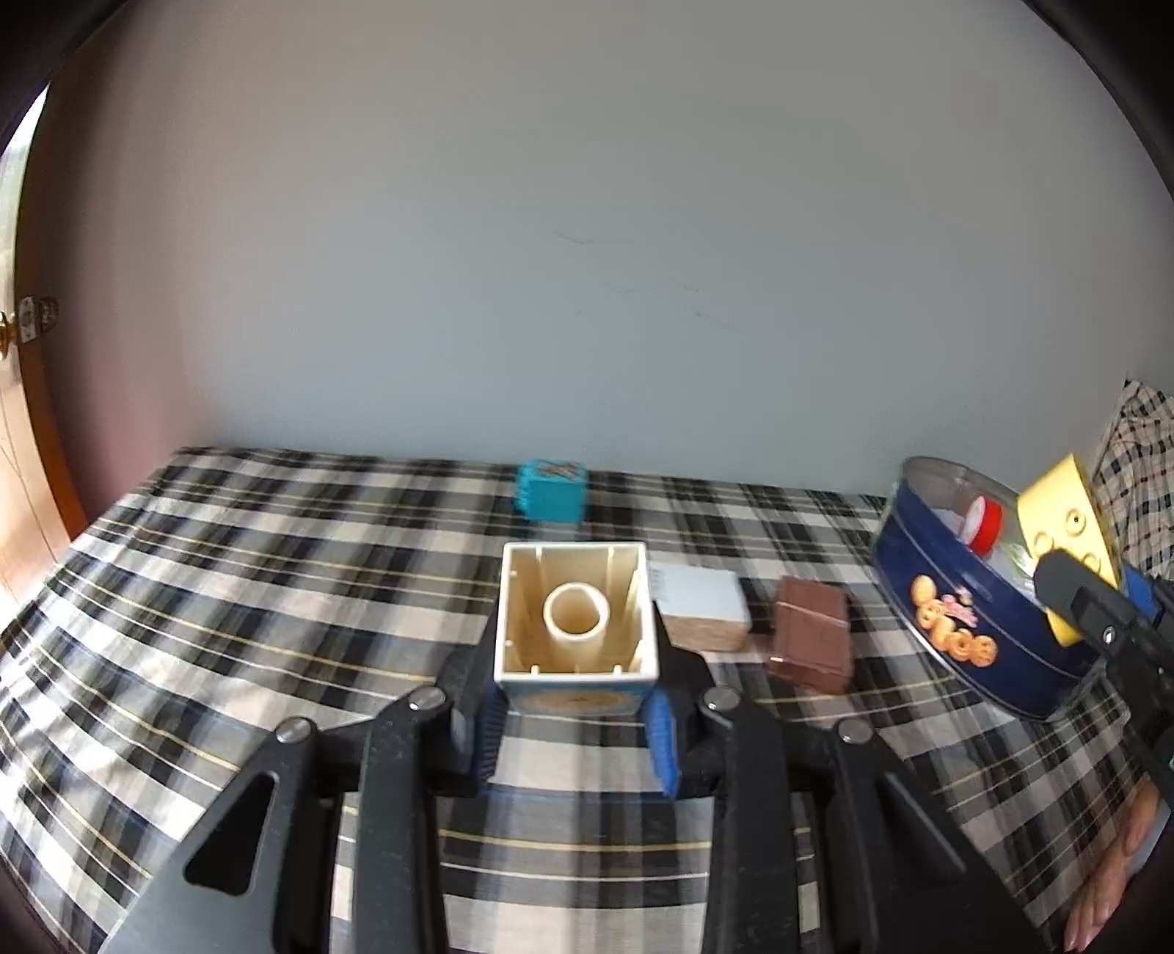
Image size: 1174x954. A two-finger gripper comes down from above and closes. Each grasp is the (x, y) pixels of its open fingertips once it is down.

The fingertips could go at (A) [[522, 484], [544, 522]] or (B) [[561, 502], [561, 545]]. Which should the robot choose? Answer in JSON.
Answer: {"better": "A", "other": "finger_hits_object"}

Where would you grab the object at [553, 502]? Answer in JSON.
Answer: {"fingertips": [[497, 503], [601, 502]]}

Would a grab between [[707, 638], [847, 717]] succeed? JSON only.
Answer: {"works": false, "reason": "slips"}

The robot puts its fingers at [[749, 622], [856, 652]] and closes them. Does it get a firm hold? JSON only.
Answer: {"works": true}

